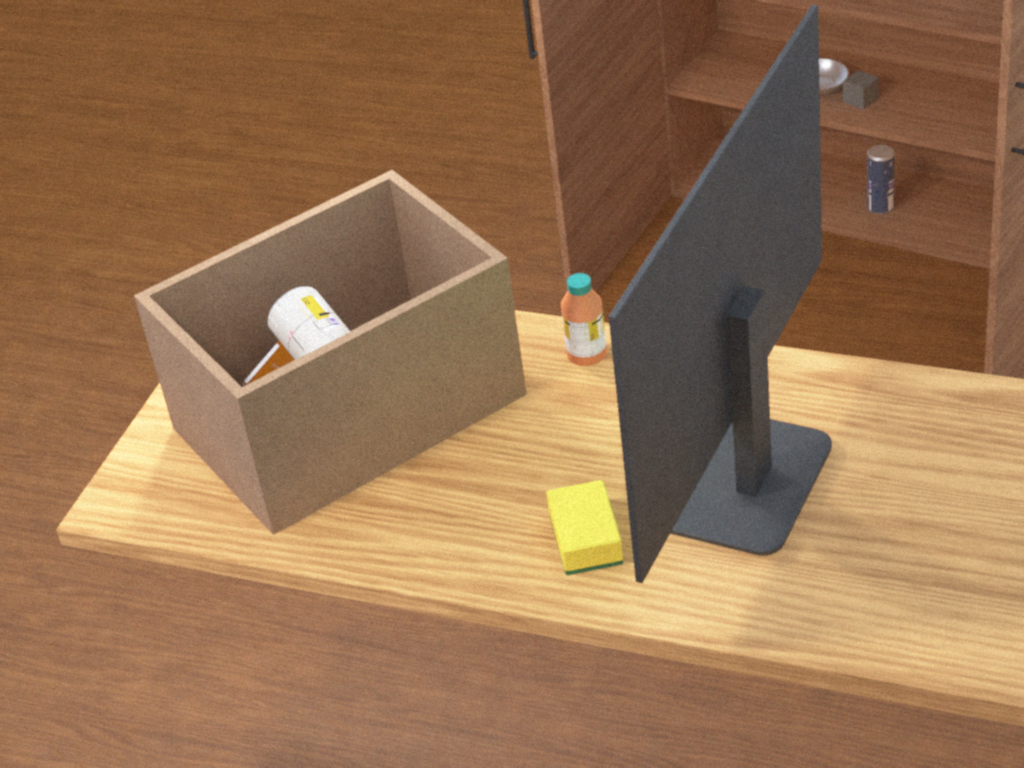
- viewer distance to the bottle at 583,322: 8.5 ft
- range to the monitor at 725,332: 7.4 ft
- the sponge at 584,527 z distance from camera: 7.7 ft
- the surface at 281,342 depth (from camera): 8.2 ft
- the surface at 684,365 z-depth: 7.0 ft
- less depth (the surface at 705,408 vs the surface at 962,284): the surface at 705,408
- Distance (the sponge at 584,527, the monitor at 725,332): 0.9 ft
